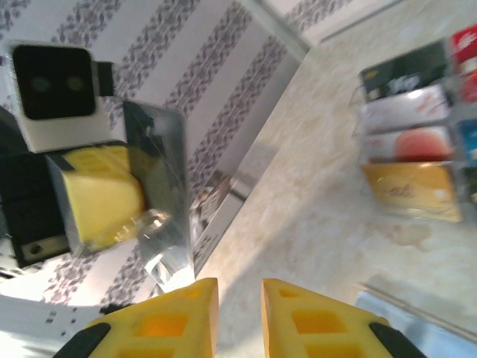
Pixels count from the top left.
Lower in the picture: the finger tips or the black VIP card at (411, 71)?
The finger tips

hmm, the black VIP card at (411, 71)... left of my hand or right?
Right

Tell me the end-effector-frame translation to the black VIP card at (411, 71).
Right: 15.6cm, then up: 4.9cm, then forward: 21.0cm

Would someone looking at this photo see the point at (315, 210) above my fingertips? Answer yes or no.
Yes

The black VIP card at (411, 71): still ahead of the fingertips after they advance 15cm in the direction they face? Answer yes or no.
Yes

